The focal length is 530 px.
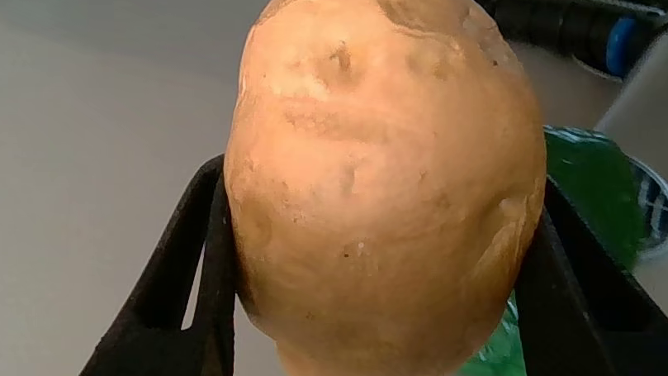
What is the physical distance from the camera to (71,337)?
181mm

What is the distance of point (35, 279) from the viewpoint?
0.201 meters

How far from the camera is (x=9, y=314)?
190mm

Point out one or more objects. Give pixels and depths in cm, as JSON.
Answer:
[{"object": "green bell pepper", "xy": [594, 193], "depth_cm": 14.4}]

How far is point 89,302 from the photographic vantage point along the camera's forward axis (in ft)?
0.628

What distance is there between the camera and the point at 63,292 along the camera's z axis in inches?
7.69

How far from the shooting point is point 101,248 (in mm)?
210
